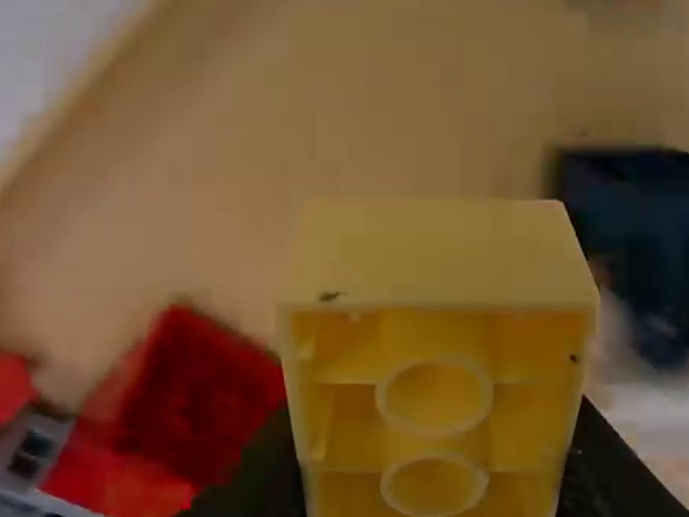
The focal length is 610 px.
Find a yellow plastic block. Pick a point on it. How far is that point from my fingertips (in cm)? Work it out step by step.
Where the fingertips would meet: at (430, 412), depth ≈ 9.5 cm
Yellow plastic block: at (436, 317), depth ≈ 6.2 cm
Ahead = object depth - fingertip depth = 6.2 - 9.5 = -3.3 cm
Right of the fingertips ≈ 0.0 cm
Down from the fingertips ≈ -2.2 cm
Total distance = √(ahead² + right² + down²) = √((-3.3)² + 0.0² + (-2.2)²) = 4.0 cm
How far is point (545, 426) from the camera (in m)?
0.07
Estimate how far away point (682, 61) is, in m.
0.14
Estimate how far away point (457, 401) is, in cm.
6.7
